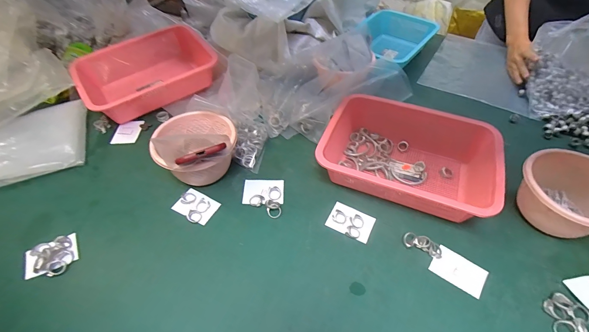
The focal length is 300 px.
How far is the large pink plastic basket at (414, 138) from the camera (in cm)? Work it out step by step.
Endpoints: (320, 137), (506, 190)
Physical size ≈ 37.1 cm
Apparent size = √((506 − 320)² + (190 − 137)²) = 193 px
Distance from the camera = focal length × physical size / apparent size = 300 × 37.1 / 193 = 57.7 cm
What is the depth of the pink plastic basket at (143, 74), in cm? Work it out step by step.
Endpoints: (80, 98), (210, 45)
Physical size ≈ 34.8 cm
Apparent size = √((210 − 80)² + (98 − 45)²) = 140 px
Distance from the camera = focal length × physical size / apparent size = 300 × 34.8 / 140 = 74.6 cm
